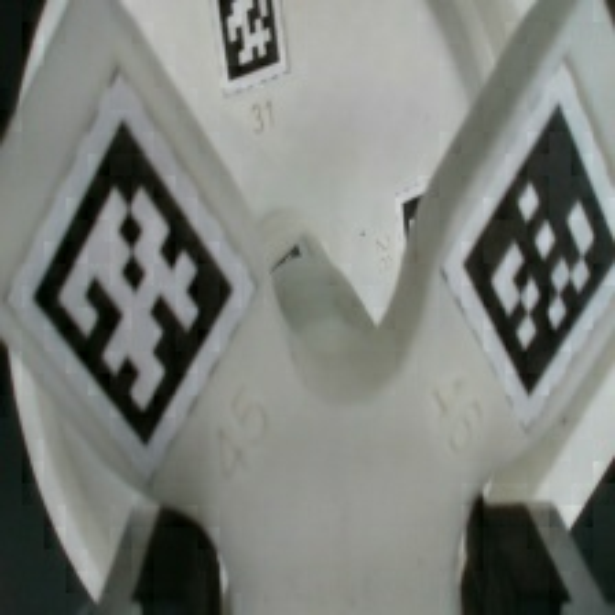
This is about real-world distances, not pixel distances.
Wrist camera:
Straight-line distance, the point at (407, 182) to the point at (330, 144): 36mm.
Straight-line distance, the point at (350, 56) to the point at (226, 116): 50mm.
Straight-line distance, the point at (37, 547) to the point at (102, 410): 153mm.
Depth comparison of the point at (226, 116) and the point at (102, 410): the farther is the point at (226, 116).
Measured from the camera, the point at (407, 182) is 181mm away.
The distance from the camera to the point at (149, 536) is 72mm.
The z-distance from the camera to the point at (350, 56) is 168mm.
